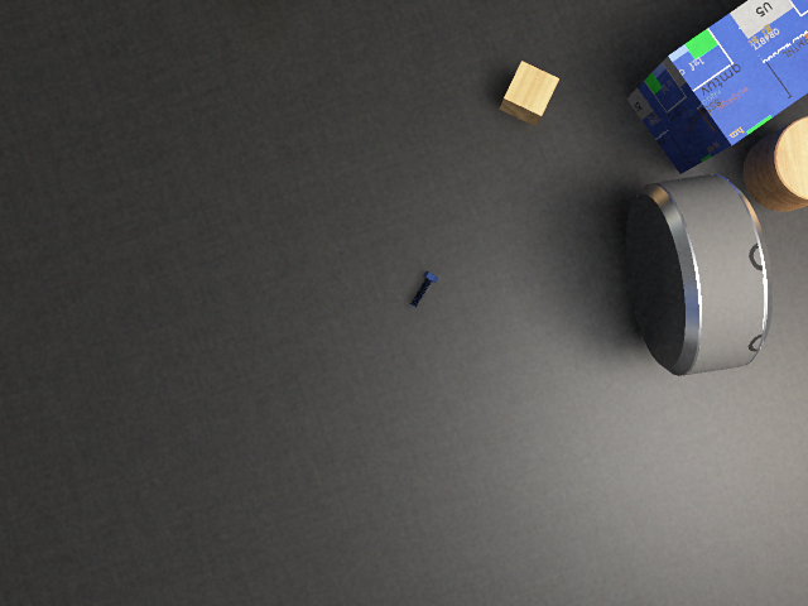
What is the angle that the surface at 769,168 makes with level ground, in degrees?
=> 89
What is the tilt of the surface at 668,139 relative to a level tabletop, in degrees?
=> 90
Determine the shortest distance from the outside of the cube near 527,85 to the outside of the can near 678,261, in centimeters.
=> 5.8
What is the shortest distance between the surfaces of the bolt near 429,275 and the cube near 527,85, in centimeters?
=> 8.8
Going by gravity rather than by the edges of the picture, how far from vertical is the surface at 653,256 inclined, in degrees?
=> 0
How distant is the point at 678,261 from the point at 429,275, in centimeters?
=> 12.1
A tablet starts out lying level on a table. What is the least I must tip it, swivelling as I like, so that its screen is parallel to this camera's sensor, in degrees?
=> 2
